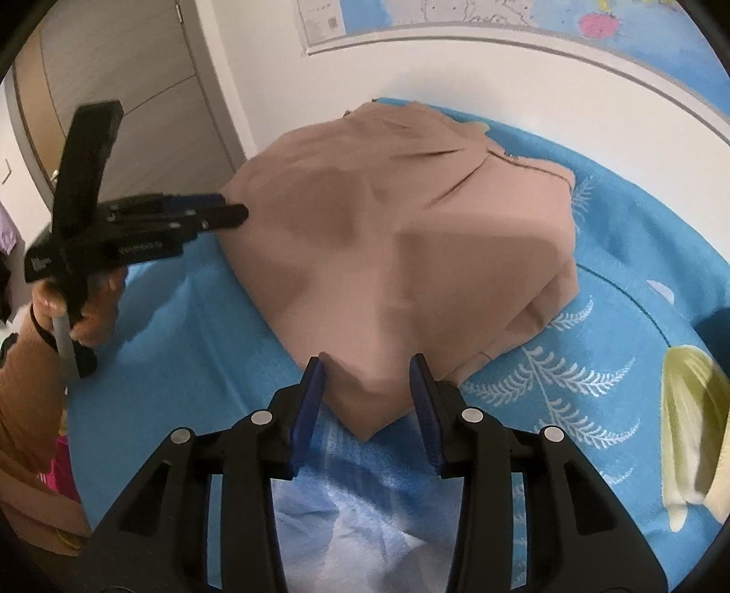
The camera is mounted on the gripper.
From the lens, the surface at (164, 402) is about 5.7 inches away.
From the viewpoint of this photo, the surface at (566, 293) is 5.5 inches away.
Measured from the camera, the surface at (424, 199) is 6.7 inches away.
